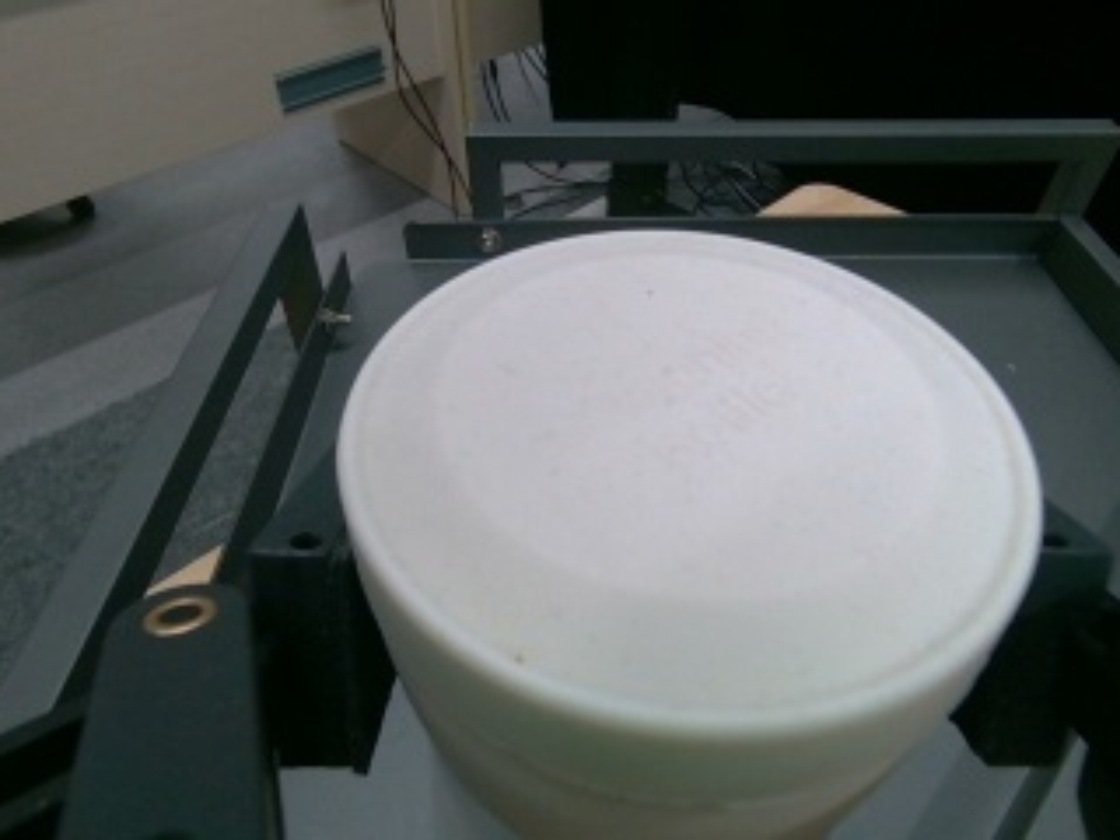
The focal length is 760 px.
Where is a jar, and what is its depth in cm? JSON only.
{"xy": [684, 526], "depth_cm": 5.9}
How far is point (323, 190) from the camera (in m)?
1.90
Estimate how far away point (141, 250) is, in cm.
172.2
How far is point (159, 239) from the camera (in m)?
1.75
